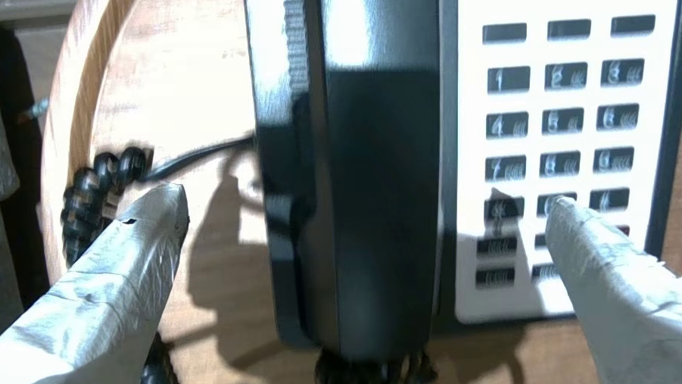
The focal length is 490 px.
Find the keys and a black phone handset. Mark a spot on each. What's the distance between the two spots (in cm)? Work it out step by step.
Keys: at (562, 121), depth ≈ 16.7 cm
Black phone handset: at (365, 179), depth ≈ 13.3 cm
Gap in the image plane ≈ 7.3 cm
Depth gap = 16.7 - 13.3 = 3.4 cm
Distance = √(gap in the image plane² + depth gap²) = √(7.3² + 3.4²) = 8.1 cm
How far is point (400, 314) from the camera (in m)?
0.15
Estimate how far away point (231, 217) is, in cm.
21.0
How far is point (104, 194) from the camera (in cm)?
19.2
